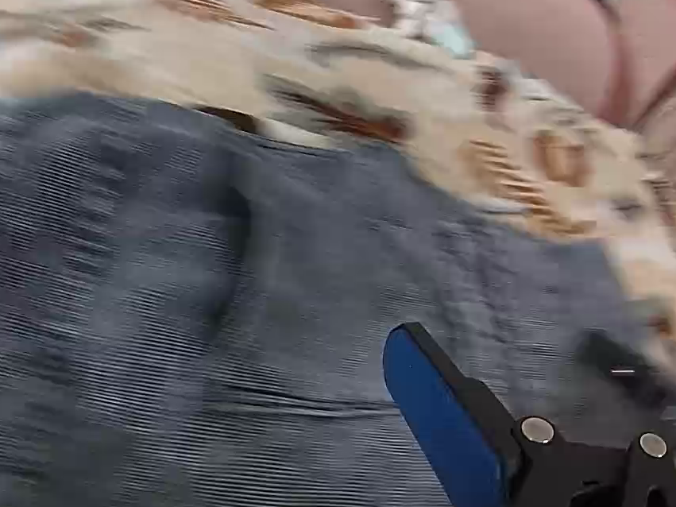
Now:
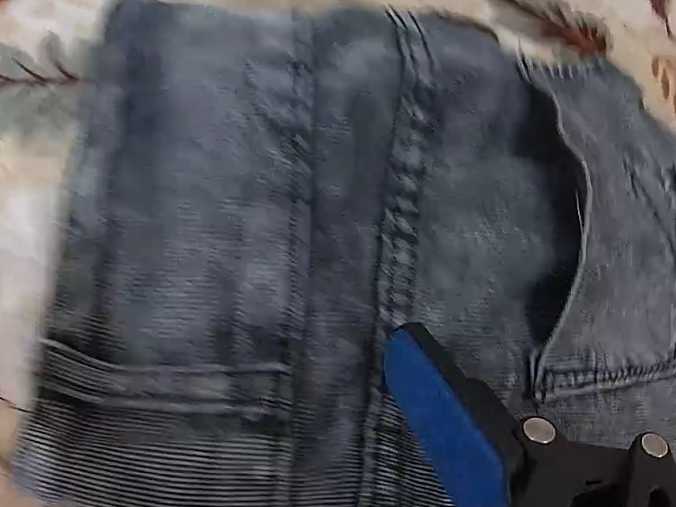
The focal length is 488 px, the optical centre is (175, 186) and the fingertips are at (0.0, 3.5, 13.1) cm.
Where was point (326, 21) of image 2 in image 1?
[49, 101]
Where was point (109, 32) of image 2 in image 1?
out of view
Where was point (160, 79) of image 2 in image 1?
out of view
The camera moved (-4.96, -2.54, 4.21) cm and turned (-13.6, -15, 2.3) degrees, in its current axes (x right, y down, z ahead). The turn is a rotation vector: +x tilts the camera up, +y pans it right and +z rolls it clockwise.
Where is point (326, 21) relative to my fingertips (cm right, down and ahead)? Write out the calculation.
Match in image 1: (49, 101)
Lens distortion: too large to triangulate
Depth ≈ 14.2 cm
Right of the camera ≈ 4.8 cm
Down from the camera ≈ -5.2 cm
Offset = (right, down, depth) - fingertips = (4.8, -5.2, 14.2) - (0.0, 3.5, 13.1) = (4.8, -8.7, 1.1) cm
Would the fingertips close on that exact spot? no
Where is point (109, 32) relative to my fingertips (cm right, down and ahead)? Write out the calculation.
Match in image 1: out of view, so can't triangulate
Depth ≈ 15.0 cm
Right of the camera ≈ -2.1 cm
Down from the camera ≈ -4.9 cm
Offset = (right, down, depth) - fingertips = (-2.1, -4.9, 15.0) - (0.0, 3.5, 13.1) = (-2.1, -8.4, 1.9) cm
Would the fingertips close on that exact spot? no
